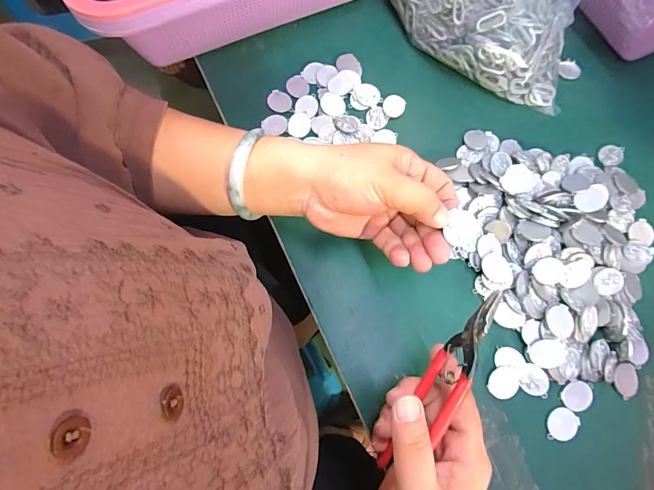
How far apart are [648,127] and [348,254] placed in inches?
13.03

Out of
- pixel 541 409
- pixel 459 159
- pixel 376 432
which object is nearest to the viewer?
pixel 376 432

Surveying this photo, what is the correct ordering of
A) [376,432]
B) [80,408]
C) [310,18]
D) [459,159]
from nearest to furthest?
[80,408] < [376,432] < [459,159] < [310,18]

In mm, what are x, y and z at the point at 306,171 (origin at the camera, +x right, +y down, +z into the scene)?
(-14, -49, 238)

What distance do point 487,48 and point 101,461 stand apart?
0.399 metres

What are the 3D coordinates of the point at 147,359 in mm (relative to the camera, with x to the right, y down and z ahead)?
(-73, 47, 145)

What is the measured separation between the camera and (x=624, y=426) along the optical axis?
277 mm

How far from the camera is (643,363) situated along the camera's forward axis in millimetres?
289

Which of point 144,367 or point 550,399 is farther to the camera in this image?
point 550,399

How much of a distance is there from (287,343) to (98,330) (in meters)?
0.229

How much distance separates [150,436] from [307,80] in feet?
1.088

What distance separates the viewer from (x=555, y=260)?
0.297m

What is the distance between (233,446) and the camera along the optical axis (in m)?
0.166

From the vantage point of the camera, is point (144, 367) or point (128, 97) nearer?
point (144, 367)

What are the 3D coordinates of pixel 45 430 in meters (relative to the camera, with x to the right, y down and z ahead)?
(-0.092, 0.061, 0.116)

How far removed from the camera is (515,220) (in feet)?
1.025

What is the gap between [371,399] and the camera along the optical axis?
283 millimetres

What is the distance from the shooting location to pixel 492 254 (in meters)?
0.303

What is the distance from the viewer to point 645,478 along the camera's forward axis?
0.881ft

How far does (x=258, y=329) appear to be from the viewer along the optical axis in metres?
0.217

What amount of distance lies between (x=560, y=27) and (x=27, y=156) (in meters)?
0.434

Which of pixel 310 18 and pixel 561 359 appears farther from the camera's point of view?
pixel 310 18
